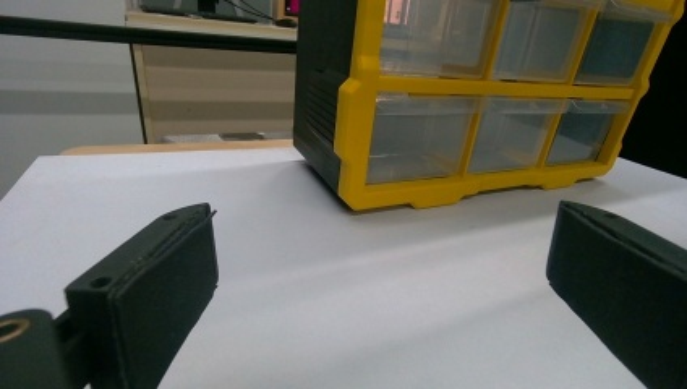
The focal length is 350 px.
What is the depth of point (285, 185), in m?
0.360
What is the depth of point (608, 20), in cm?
35.5
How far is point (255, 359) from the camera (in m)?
0.173
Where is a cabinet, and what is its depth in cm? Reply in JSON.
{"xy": [486, 122], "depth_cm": 34.6}
